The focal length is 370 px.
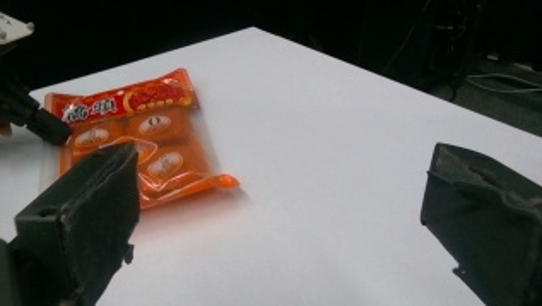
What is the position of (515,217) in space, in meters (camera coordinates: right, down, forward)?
(0.046, 0.012, 0.073)

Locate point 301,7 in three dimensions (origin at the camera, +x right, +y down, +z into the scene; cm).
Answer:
(12.6, -60.3, 154.2)

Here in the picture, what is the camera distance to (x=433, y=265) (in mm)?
286

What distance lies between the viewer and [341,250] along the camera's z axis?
296 millimetres

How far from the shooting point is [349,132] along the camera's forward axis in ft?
1.408

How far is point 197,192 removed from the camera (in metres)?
0.347

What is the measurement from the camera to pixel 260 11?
5.070 feet

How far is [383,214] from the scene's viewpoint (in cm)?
32.7

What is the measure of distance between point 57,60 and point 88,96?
732mm

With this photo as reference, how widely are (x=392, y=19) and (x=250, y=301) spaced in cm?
142.3

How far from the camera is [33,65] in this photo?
1019 millimetres

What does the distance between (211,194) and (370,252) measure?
0.147 m

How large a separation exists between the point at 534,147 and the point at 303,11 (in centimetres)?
129.9

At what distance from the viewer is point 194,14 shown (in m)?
1.325

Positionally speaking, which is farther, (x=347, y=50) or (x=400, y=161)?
(x=347, y=50)

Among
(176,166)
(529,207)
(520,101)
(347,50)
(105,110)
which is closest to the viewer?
(529,207)

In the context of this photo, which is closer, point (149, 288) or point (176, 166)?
point (149, 288)

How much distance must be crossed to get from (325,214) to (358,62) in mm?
1283

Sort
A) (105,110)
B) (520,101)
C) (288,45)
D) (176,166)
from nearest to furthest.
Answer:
(176,166) → (105,110) → (288,45) → (520,101)

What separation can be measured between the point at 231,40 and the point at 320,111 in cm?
28.4

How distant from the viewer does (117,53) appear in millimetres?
1183

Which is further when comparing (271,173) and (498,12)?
(498,12)

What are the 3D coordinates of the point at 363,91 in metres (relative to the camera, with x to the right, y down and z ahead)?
(0.124, -0.083, 0.511)
